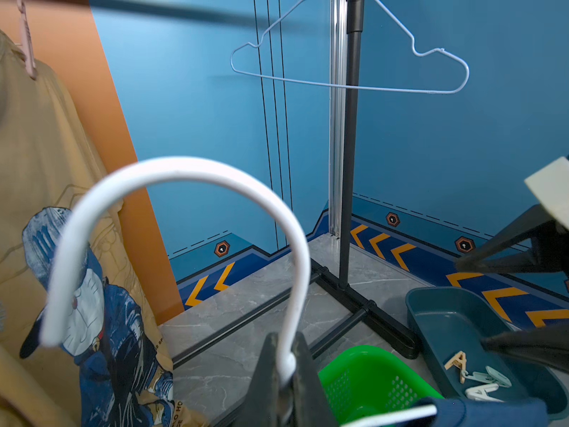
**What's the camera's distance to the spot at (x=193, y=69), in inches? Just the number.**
19.9

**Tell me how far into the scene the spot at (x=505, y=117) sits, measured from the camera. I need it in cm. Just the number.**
48.0

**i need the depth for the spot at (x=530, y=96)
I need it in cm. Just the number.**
44.4

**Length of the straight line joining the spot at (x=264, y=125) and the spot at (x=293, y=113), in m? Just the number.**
0.105

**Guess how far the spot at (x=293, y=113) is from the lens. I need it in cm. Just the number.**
69.9

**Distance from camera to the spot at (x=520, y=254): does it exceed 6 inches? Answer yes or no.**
yes

